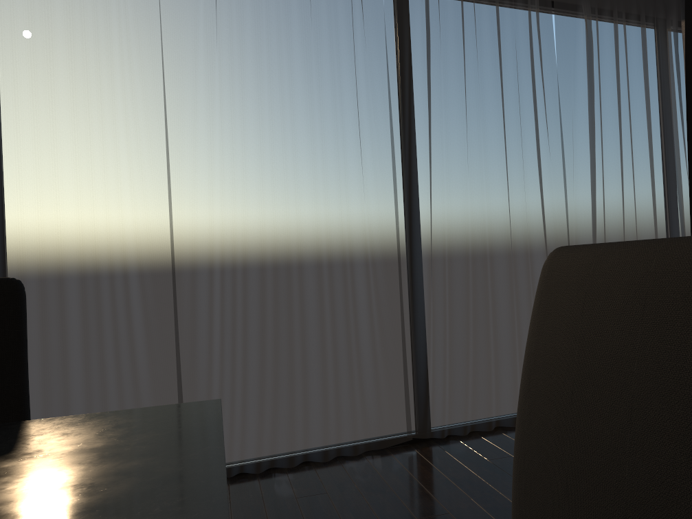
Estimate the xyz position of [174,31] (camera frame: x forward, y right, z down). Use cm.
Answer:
(283, -77, -104)

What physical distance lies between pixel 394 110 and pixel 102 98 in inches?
54.0

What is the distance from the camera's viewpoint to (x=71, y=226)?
2702 mm

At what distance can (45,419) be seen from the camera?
90 centimetres

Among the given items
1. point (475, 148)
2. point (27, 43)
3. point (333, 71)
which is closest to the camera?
point (27, 43)

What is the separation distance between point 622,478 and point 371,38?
2.93m

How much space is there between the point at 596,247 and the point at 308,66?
253 cm

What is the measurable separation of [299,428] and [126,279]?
41.5 inches

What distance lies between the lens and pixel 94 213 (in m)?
2.70

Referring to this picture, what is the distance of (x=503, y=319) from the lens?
332 cm

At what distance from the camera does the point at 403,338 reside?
3.13 metres

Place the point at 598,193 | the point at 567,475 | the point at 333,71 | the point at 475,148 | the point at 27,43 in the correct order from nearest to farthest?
the point at 567,475, the point at 27,43, the point at 333,71, the point at 475,148, the point at 598,193

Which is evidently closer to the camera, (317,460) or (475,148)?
(317,460)

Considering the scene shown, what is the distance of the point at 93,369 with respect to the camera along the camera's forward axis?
2.72 m

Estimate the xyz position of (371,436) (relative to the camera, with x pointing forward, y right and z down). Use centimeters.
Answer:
(308, 13, 90)

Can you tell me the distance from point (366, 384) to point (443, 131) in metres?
1.40

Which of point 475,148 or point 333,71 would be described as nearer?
point 333,71

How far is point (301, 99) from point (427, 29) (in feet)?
2.63

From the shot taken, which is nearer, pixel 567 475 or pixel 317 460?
pixel 567 475

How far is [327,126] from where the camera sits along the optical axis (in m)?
3.07

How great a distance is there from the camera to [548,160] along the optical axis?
3422 millimetres

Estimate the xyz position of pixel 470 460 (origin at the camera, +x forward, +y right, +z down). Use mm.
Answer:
(2842, 591, 958)

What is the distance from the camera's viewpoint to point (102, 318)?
2.71m
